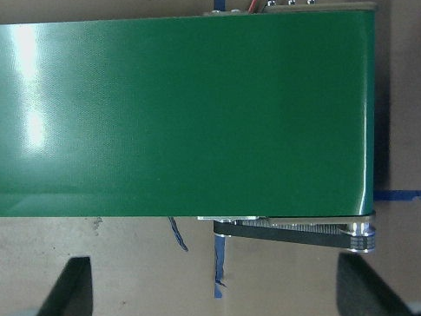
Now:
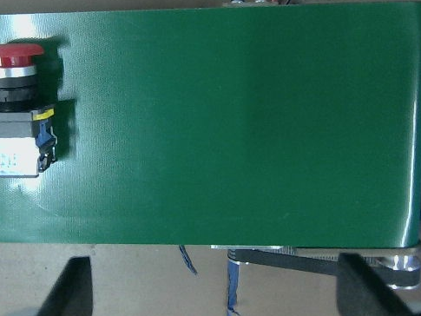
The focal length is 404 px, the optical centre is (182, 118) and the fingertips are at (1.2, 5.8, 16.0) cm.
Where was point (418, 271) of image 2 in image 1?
[373, 236]
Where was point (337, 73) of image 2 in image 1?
[300, 70]
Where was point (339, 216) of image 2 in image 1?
[306, 190]
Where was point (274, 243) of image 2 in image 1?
[252, 214]
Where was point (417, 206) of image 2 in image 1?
[369, 181]
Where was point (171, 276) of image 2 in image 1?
[165, 253]
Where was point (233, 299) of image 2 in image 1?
[220, 273]
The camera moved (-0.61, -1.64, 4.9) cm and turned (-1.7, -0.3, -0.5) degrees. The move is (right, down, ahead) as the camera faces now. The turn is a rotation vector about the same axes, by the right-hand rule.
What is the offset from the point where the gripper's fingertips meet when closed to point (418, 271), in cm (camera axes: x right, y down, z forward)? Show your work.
Same point in image 1: (373, 236)
Lens distortion: small
Without the rotation = (373, 236) rotated by (1.7, 0.3, 0.5) degrees = (373, 225)
Parallax in y = 225 - 271 = -46 px
Pixels from centre = 225 - 118 = 107 px
Depth = (focal length × move down - pixels from centre × move ahead) / parallax = (404 × (-1.64) - 107 × 4.9) / (-46) = (-662.56 - 524.3) / (-46) = -1186.86 / (-46) = 25.8 cm
Right of the camera = (x - centre x) × depth / focal length = (418 - 182) × 25.8 / 404 = 15.1 cm
Down from the camera = (y - centre y) × depth / focal length = (271 - 118) × 25.8 / 404 = 9.8 cm
Offset = (right, down, depth) - fingertips = (15.1, 9.8, 25.8) - (1.2, 5.8, 16.0) = (13.9, 4.0, 9.8) cm
Between the fingers? no
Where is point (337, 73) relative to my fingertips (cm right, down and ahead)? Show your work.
Same point in image 1: (300, 70)
Lens distortion: small
Without the rotation = (300, 70) rotated by (1.7, 0.3, 0.5) degrees = (303, 59)
Parallax in x = 303 - 337 = -34 px
Pixels from centre = 303 - 182 = 121 px
Depth = (focal length × move right - pixels from centre × move ahead) / parallax = (404 × (-0.61) - 121 × 4.9) / (-34) = (-246.44 - 592.9) / (-34) = -839.34 / (-34) = 24.7 cm
Right of the camera = (x - centre x) × depth / focal length = (337 - 182) × 24.7 / 404 = 9.5 cm
Down from the camera = (y - centre y) × depth / focal length = (73 - 118) × 24.7 / 404 = -2.8 cm
Offset = (right, down, depth) - fingertips = (9.5, -2.8, 24.7) - (1.2, 5.8, 16.0) = (8.3, -8.6, 8.7) cm
Between the fingers? no
